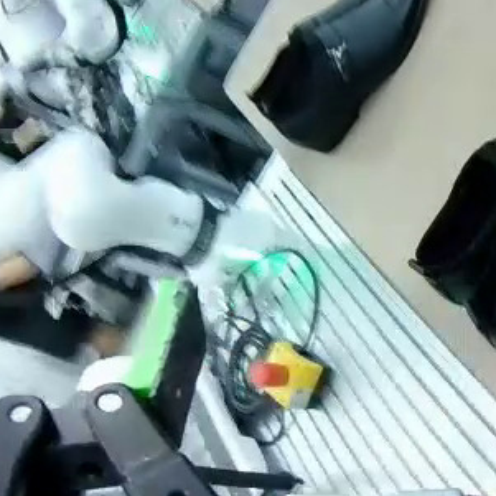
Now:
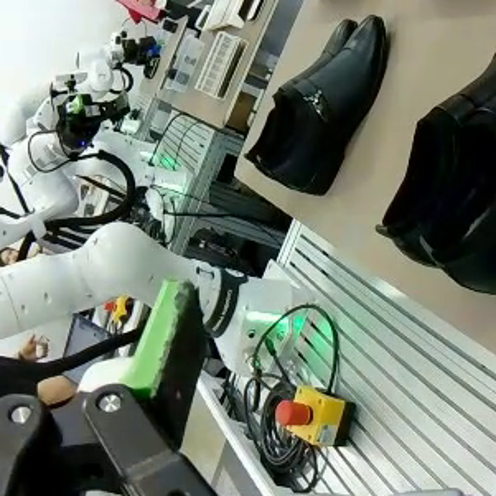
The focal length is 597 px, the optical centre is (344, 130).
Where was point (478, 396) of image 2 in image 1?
[463, 399]
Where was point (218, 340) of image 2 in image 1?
[194, 274]
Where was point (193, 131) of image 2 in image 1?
[177, 5]
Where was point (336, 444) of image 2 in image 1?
[308, 406]
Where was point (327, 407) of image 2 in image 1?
[303, 371]
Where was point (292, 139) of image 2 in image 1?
[304, 92]
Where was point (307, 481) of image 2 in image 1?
[271, 434]
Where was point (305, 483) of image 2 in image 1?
[269, 435]
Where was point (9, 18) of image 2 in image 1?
out of view
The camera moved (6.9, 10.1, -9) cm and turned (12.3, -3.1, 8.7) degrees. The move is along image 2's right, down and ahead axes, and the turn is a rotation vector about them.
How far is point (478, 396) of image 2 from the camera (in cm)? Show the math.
Match in image 1: (463, 399)
Lens distortion: too large to triangulate
Estimated depth ≈ 63.2 cm
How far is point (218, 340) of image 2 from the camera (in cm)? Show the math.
Match in image 1: (194, 274)
Lens distortion: too large to triangulate
Estimated depth ≈ 103.8 cm
